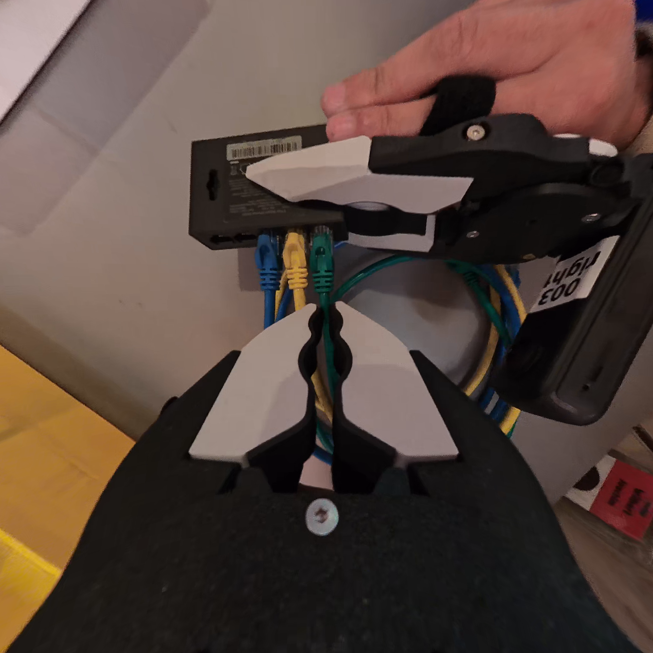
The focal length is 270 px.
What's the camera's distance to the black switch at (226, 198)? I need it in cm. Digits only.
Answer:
14.1
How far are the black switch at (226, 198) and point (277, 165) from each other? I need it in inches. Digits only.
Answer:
1.3
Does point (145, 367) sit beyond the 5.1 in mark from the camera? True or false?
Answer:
True.
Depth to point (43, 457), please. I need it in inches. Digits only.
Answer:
6.5
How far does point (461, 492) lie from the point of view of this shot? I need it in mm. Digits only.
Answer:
56
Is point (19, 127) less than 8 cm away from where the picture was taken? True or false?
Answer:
False.
